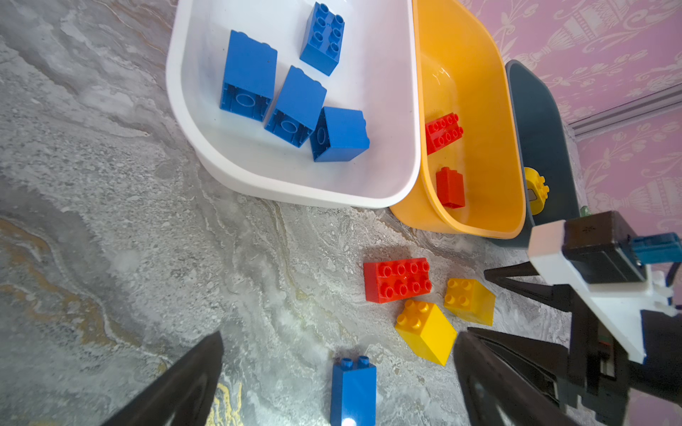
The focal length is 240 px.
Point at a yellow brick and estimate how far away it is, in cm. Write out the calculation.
Location: (425, 327)
Edge pixels: (415, 354), (437, 306)
Span in the image = √((437 - 415)² + (354 - 306)²) = 53 px
True span ≈ 4.8 cm
Distance from the camera = focal length · true span / span in the image = 240 · 4.8 / 53 = 21.7 cm
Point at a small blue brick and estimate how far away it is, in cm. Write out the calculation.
Location: (292, 121)
Edge pixels: (277, 99), (318, 116)
Span in the image = √((318 - 277)² + (116 - 99)²) = 44 px
True span ≈ 3.1 cm
Distance from the camera = focal length · true span / span in the image = 240 · 3.1 / 44 = 16.9 cm
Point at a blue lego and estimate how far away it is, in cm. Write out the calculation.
Location: (247, 96)
Edge pixels: (224, 72), (274, 79)
Span in the image = √((274 - 224)² + (79 - 72)²) = 50 px
True span ≈ 3.2 cm
Distance from the camera = focal length · true span / span in the image = 240 · 3.2 / 50 = 15.4 cm
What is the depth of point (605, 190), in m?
0.604
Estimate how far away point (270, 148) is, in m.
0.192
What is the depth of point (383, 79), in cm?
22.8
